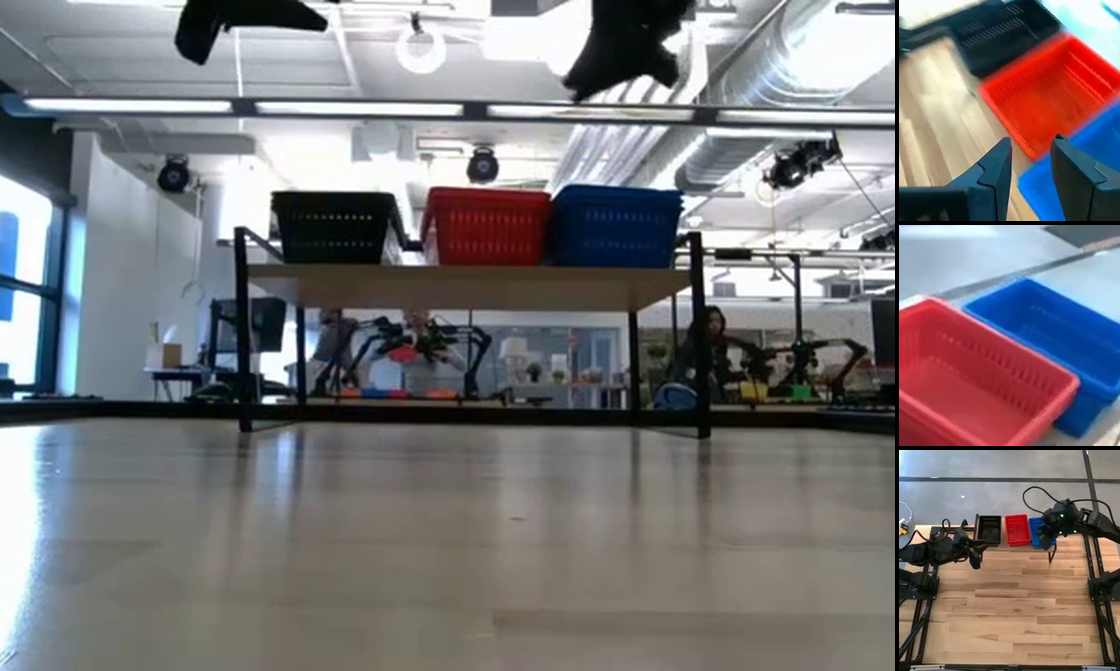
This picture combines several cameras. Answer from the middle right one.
Could you check which is nearer to the camera, the spot at x=923, y=304 or the spot at x=1059, y=333?
the spot at x=923, y=304
Which of the spot at x=996, y=244 or the spot at x=974, y=275 is the shorter distance from the camera?
the spot at x=974, y=275
Between the spot at x=913, y=236 and the spot at x=955, y=379, what's closest to the camera?
the spot at x=955, y=379
Could you check if the spot at x=974, y=254 is closer to the camera than 23 feet?
yes
Measure how far the spot at x=913, y=236 and the spot at x=974, y=254 are from each other.
around 1.3 feet
